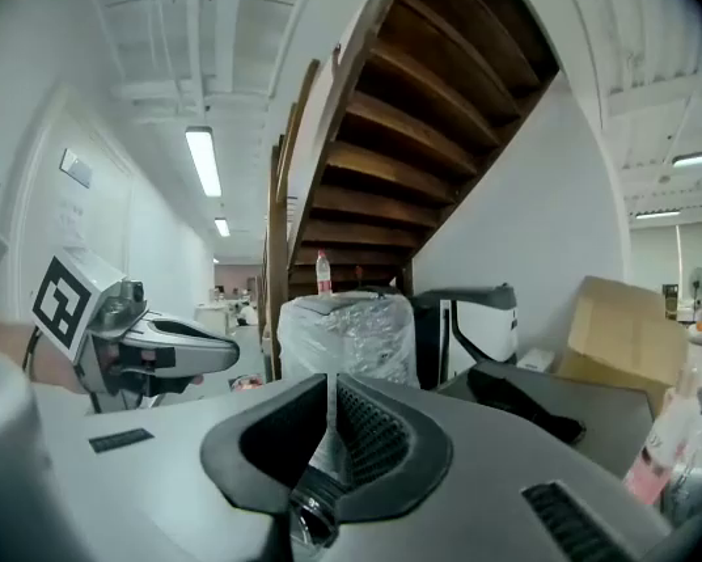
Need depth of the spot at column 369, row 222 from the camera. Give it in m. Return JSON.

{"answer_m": 1.51}

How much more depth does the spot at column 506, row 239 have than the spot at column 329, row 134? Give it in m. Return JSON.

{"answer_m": 0.46}

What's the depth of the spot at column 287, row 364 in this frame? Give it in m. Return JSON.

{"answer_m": 0.94}

